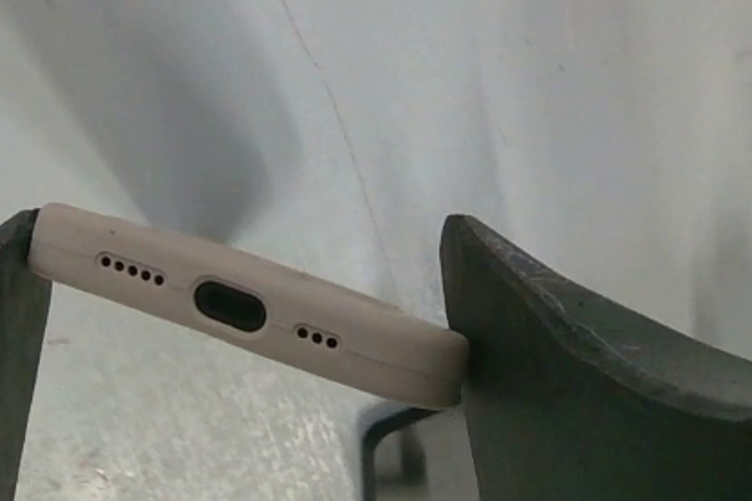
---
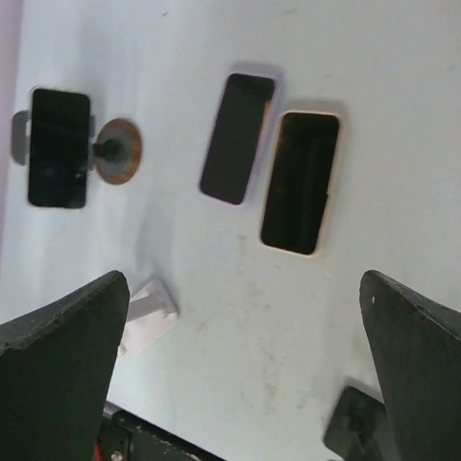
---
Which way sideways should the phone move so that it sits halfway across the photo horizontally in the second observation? Right
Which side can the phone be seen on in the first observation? Left
